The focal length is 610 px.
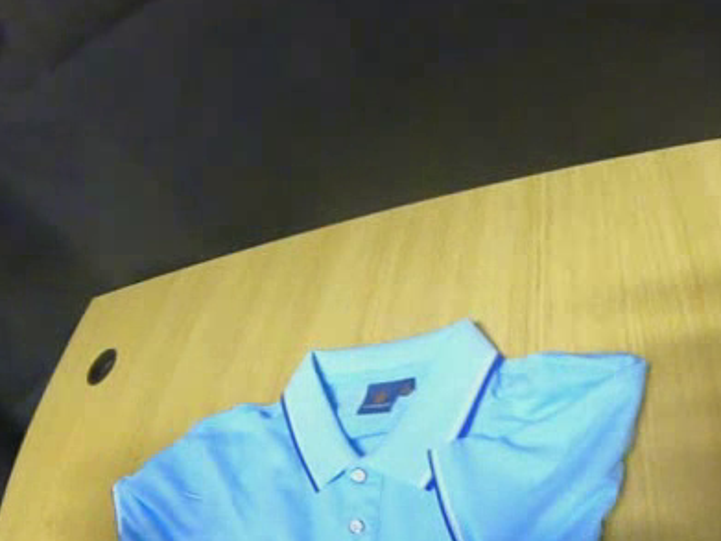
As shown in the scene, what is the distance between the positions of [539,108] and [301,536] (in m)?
0.38

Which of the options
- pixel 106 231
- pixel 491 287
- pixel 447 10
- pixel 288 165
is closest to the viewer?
pixel 447 10

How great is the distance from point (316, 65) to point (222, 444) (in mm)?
327

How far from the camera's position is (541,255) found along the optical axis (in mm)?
421

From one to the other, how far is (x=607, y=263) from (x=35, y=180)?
0.60 m

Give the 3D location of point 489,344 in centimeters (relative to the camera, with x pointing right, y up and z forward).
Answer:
(8.4, -5.5, 37.7)

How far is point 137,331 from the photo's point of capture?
675 mm

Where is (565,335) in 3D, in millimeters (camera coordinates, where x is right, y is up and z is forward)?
(130, -47, 361)

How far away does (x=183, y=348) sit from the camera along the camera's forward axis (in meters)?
0.59

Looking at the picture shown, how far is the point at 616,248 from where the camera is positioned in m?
0.39

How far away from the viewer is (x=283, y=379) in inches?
18.67

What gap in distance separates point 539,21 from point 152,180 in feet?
1.30

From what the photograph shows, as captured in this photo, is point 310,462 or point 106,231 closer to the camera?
point 310,462

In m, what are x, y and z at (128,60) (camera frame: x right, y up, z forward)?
(-0.199, 0.189, 0.428)

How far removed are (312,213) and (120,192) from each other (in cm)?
21.3

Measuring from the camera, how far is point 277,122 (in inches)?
18.68

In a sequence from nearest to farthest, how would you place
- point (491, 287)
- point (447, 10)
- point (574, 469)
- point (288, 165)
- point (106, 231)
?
point (574, 469)
point (447, 10)
point (491, 287)
point (288, 165)
point (106, 231)

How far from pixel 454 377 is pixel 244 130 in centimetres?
29.1

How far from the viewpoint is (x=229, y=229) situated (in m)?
0.62

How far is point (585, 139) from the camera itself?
1.439 feet

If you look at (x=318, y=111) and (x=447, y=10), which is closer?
(x=447, y=10)

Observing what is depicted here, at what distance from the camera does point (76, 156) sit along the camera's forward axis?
0.55 m

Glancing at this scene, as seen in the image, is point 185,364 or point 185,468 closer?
point 185,468
